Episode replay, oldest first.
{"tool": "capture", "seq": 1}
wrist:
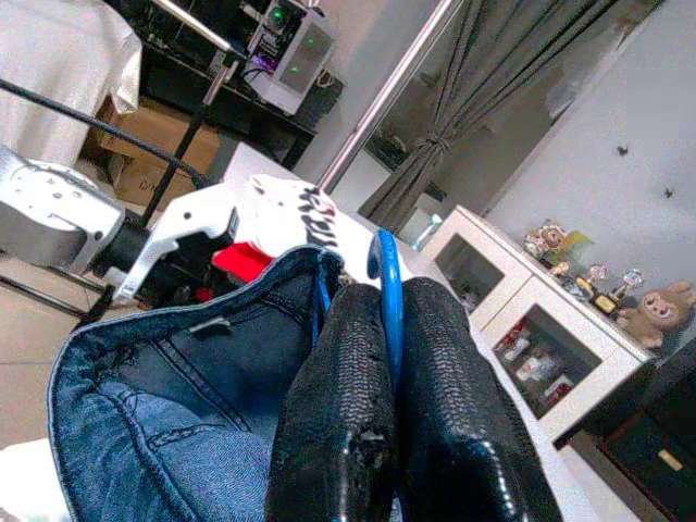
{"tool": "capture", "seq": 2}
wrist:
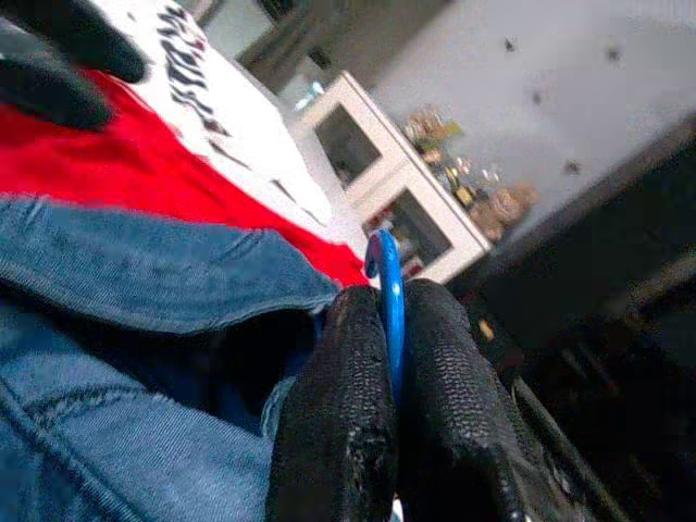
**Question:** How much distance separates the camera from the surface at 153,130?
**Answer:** The depth is 496 millimetres.

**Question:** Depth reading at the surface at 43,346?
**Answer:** 155 millimetres from the camera.

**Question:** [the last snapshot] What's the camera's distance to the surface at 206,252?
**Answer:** 209 millimetres, roughly.

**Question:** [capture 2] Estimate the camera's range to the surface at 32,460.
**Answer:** About 121 millimetres.

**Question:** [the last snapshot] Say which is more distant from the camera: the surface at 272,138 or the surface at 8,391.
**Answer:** That would be the surface at 272,138.

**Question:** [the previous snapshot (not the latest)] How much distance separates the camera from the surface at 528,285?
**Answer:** 1314 millimetres, roughly.

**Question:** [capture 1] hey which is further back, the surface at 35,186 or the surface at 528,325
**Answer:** The surface at 528,325 lies farther out.

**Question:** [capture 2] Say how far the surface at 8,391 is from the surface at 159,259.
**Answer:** Straight line: 73 millimetres.

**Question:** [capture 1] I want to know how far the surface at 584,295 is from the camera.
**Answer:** I'd say 1324 millimetres.

